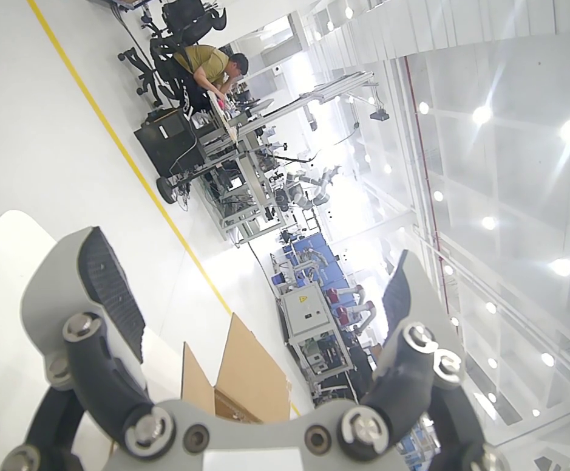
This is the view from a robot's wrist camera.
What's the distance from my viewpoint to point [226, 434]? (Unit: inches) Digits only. 2.7
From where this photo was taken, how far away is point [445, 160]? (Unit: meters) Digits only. 5.733
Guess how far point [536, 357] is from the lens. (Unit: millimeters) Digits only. 5261
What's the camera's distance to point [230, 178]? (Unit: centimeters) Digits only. 422.6
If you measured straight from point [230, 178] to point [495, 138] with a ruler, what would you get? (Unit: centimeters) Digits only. 405.9
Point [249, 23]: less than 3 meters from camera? nope
